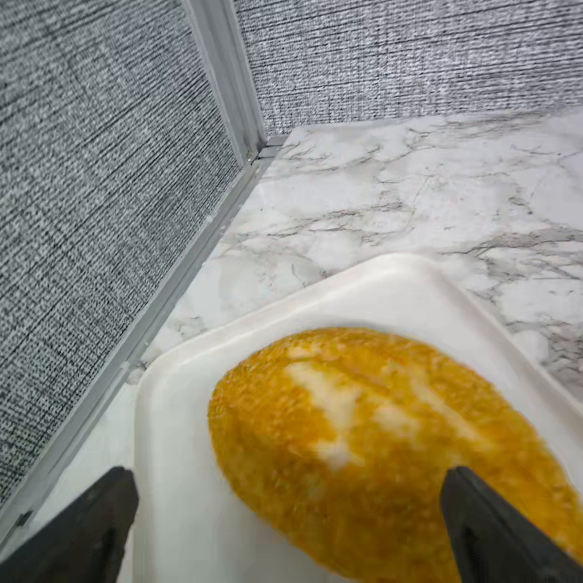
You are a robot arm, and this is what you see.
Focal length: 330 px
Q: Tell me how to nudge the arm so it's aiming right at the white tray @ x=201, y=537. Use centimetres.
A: left by 4.0, then down by 8.5
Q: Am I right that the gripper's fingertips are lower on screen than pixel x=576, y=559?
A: no
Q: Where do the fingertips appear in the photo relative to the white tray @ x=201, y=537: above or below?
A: above
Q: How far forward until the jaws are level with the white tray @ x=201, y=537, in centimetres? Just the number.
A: 3.2
